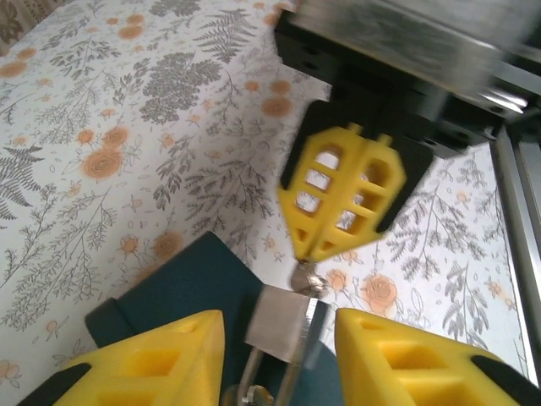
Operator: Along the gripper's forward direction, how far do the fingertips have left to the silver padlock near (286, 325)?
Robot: Around 1.0 in to go.
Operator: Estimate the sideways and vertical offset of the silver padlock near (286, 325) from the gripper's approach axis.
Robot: Move 0.1 in to the right and 1.1 in down.
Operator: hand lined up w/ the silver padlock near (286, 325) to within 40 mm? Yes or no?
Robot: Yes
